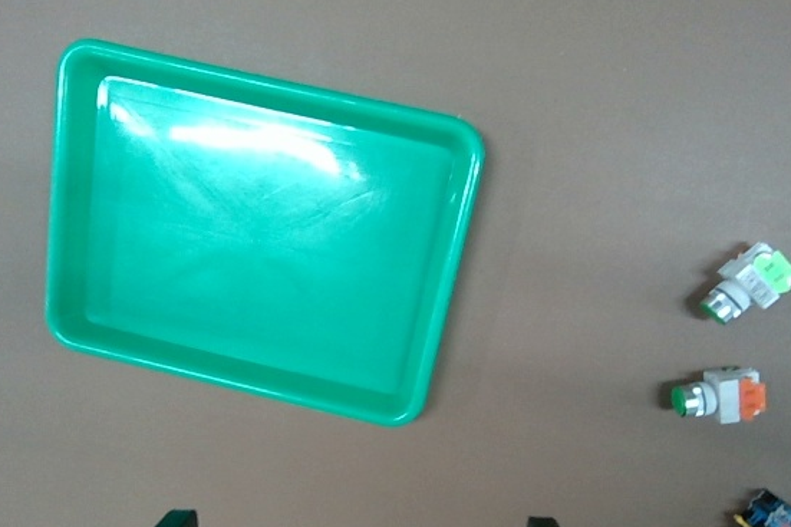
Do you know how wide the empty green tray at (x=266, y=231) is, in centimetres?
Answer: 33.6 cm
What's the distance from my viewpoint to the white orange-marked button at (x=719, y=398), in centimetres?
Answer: 44.3 cm
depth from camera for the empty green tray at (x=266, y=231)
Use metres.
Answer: 0.468 m
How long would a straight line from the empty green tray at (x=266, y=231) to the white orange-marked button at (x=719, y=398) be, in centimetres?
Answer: 39.4 cm
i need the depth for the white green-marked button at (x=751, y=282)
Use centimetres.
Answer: 41.9 cm
